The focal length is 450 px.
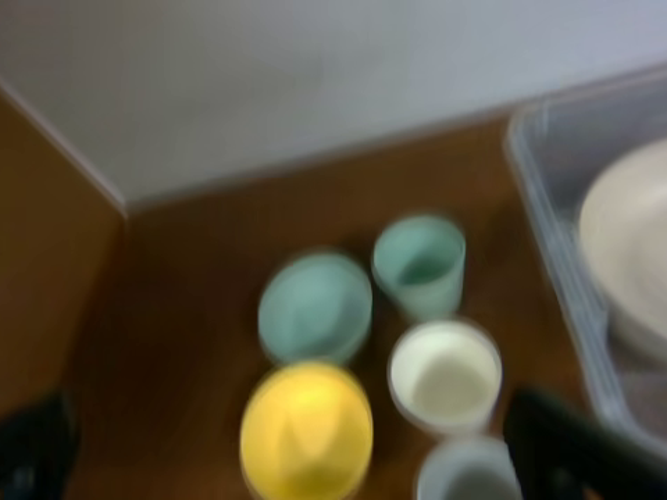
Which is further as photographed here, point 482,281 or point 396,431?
point 482,281

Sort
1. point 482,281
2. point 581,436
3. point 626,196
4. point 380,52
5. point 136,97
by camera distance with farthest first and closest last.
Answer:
point 136,97
point 380,52
point 482,281
point 626,196
point 581,436

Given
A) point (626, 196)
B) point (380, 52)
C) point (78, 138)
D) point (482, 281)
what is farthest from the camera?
point (78, 138)

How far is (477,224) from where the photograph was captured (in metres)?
0.500

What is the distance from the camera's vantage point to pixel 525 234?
1.557 ft

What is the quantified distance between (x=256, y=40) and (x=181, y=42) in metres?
0.093

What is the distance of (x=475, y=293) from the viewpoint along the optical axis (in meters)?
0.455

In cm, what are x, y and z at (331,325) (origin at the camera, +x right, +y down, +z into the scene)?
(-0.3, 8.1, 48.2)

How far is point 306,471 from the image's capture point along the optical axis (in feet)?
1.332

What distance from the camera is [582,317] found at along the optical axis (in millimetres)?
284

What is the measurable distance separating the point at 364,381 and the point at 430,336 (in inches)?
4.14

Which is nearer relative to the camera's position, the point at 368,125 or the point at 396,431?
the point at 396,431

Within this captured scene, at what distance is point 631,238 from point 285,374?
321 millimetres

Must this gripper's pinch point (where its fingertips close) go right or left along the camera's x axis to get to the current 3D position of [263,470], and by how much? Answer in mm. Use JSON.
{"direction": "left", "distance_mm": 53}

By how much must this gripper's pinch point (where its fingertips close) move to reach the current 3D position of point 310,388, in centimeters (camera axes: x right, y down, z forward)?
(-1.3, 9.4, 32.3)

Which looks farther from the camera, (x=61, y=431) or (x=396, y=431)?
(x=396, y=431)

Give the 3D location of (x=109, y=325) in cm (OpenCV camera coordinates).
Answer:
(-30.9, 10.5, 59.6)

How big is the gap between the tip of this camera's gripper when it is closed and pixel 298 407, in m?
0.349

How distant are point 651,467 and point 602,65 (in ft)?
1.987

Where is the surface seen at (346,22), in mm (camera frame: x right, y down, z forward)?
(14, -258, 514)

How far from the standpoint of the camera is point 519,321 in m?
0.427

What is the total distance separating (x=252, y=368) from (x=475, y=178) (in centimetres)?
33.3

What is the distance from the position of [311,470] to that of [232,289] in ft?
0.788

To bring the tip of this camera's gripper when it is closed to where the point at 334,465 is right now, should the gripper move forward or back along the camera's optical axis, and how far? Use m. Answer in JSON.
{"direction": "forward", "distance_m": 0.307}

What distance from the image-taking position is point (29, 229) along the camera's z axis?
571 millimetres

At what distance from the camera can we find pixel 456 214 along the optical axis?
51.5cm

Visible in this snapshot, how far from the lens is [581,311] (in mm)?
286
